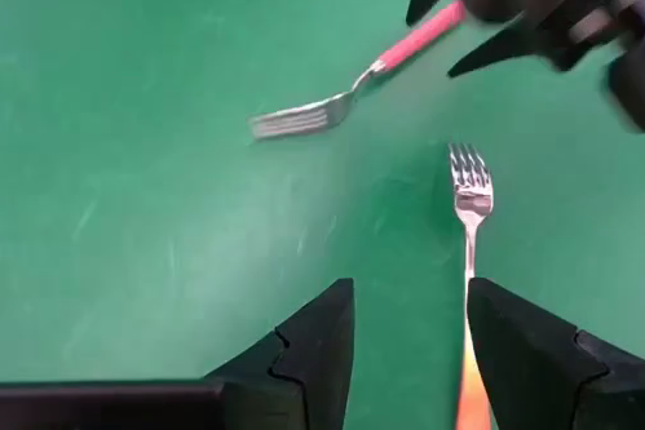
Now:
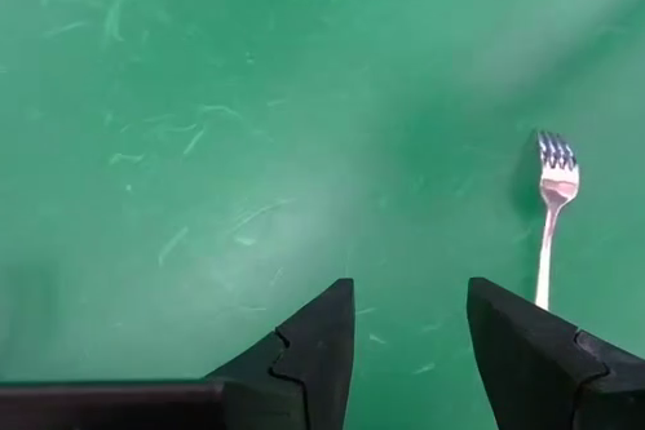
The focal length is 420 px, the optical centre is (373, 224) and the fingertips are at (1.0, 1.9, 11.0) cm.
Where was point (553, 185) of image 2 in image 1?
[469, 201]
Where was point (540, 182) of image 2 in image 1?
[455, 202]
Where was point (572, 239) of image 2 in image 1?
[494, 252]
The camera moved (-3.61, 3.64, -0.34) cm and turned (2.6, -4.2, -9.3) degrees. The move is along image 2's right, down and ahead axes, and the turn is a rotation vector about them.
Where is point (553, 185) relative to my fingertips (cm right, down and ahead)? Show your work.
Match in image 1: (469, 201)
Lens distortion: small
With the camera's turn undone = (469, 201) rotated by (-2.6, 4.2, 9.3) degrees = (503, 238)
Shift in y = 238 − 185 = 53 px
Pixels from centre = 238 − 224 = 14 px
Depth = (focal length × move down − pixels from centre × move ahead) ÷ shift = (420 × 3.64 − 14 × (-0.34)) ÷ 53 = (1528.8 − (-4.76)) ÷ 53 = 1533.56 ÷ 53 = 28.9 cm
Right of the camera = (x − centre x) × depth ÷ focal length = (553 − 373) × 28.9 ÷ 420 = 12.4 cm
Down from the camera = (y − centre y) × depth ÷ focal length = (185 − 224) × 28.9 ÷ 420 = -2.7 cm
From the fingertips = (right, down, depth) − fingertips = (12.4, -2.7, 28.9) − (1.0, 1.9, 11.0) = (11.4, -4.6, 17.9) cm
Between the fingers? no
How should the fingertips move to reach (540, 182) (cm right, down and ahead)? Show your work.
Match in image 1: (455, 202)
Lens distortion: small
With the camera's turn undone = (455, 202) rotated by (-2.6, 4.2, 9.3) degrees = (488, 237)
Shift in y = 237 − 182 = 55 px
Pixels from centre = 237 − 224 = 13 px
Depth = (focal length × move down − pixels from centre × move ahead) ÷ shift = (420 × 3.64 − 13 × (-0.34)) ÷ 55 = (1528.8 − (-4.42)) ÷ 55 = 1533.22 ÷ 55 = 27.9 cm
Right of the camera = (x − centre x) × depth ÷ focal length = (540 − 373) × 27.9 ÷ 420 = 11.1 cm
Down from the camera = (y − centre y) × depth ÷ focal length = (182 − 224) × 27.9 ÷ 420 = -2.8 cm
From the fingertips = (right, down, depth) − fingertips = (11.1, -2.8, 27.9) − (1.0, 1.9, 11.0) = (10.1, -4.7, 16.9) cm
Between the fingers? no
